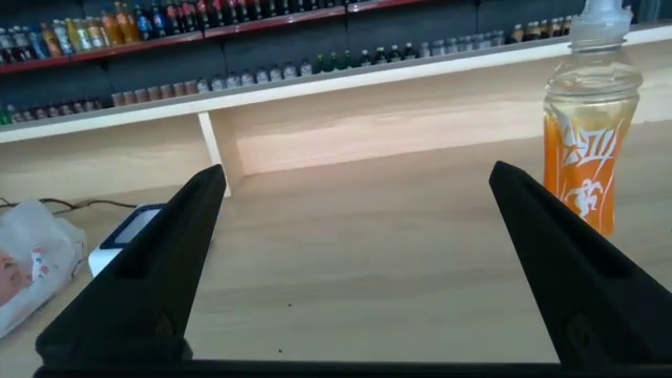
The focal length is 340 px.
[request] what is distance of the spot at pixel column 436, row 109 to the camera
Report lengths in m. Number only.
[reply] 0.660
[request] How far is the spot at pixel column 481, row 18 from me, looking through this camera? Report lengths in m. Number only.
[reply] 1.957
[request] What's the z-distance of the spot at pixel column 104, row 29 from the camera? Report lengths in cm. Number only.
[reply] 177.2
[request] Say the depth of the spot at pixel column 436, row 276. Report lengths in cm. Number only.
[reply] 36.2
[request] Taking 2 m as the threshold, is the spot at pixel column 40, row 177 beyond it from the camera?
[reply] nope
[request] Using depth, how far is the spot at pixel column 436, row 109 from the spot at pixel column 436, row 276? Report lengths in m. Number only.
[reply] 0.395
